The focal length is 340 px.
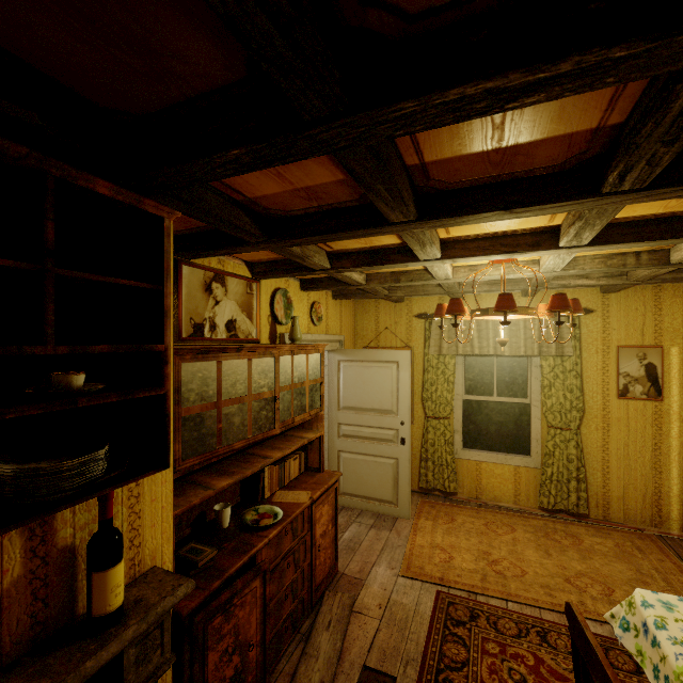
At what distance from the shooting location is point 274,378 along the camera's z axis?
246 cm

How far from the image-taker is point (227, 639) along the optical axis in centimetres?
185

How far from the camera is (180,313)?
7.57 feet

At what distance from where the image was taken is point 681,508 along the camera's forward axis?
12.7 feet

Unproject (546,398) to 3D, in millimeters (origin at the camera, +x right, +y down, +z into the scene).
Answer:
(2575, 716, 4281)

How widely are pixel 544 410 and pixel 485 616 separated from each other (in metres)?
2.49

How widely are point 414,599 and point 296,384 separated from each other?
6.97 ft

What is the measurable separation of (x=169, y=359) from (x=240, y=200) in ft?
2.93

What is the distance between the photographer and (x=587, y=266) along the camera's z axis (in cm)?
277

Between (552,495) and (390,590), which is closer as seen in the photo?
(390,590)

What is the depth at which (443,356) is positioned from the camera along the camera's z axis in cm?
476

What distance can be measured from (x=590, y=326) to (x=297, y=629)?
445 centimetres

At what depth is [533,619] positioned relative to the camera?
2723mm

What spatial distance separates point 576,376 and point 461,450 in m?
1.74

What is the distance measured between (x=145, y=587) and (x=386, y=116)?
1.89 meters

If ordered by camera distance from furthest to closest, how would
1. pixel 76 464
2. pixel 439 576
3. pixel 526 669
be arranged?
pixel 439 576 → pixel 526 669 → pixel 76 464

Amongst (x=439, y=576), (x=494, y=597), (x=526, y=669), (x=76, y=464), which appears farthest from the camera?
(x=439, y=576)

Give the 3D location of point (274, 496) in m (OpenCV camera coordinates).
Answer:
(-0.54, 1.27, 2.79)

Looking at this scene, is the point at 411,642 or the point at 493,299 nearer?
the point at 411,642

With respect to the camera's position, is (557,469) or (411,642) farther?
(557,469)

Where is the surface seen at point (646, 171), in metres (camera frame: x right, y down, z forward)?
(1.05, -0.59, 1.18)

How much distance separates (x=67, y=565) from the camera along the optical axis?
3.95 ft

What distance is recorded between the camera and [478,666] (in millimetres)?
2330
